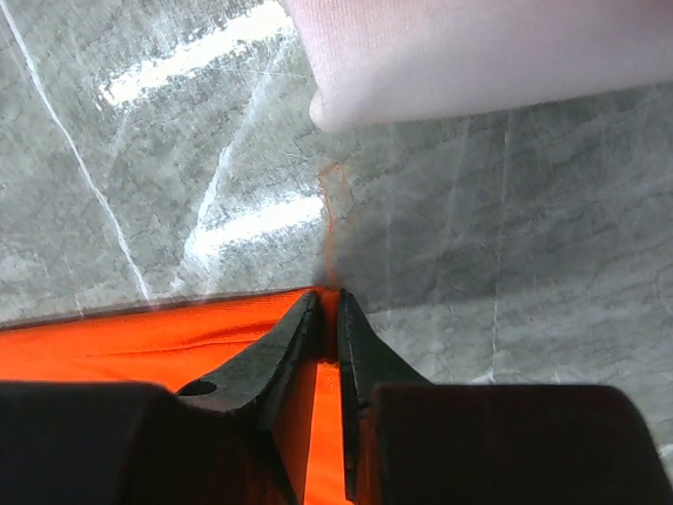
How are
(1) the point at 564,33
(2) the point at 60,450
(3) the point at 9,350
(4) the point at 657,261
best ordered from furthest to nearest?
(3) the point at 9,350
(4) the point at 657,261
(1) the point at 564,33
(2) the point at 60,450

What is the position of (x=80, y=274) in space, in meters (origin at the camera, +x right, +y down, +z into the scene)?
(-0.092, 0.008, 0.166)

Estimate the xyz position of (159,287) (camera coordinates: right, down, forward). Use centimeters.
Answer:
(-6.2, 1.2, 16.2)

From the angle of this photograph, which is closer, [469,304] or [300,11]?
[300,11]

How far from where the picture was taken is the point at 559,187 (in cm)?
11.7

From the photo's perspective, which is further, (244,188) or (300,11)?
(244,188)

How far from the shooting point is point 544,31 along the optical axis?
71 millimetres

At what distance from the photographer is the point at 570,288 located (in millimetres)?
133

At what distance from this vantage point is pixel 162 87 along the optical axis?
0.122 m

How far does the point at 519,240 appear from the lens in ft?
0.419

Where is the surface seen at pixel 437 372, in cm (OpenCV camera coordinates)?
(3.5, 4.2, 16.1)

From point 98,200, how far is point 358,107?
0.101 metres

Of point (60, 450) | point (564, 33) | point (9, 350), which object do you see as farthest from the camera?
point (9, 350)

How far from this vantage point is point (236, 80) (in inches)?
4.61

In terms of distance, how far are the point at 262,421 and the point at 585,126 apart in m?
0.097

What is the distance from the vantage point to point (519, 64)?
0.249ft

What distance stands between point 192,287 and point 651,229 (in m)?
0.140

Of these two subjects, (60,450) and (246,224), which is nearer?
(60,450)

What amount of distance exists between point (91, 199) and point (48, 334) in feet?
0.230

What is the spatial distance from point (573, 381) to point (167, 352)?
0.467 ft

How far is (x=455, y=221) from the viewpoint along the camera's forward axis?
128 mm

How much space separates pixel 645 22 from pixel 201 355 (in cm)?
15.5

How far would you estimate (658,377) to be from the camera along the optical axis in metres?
0.145
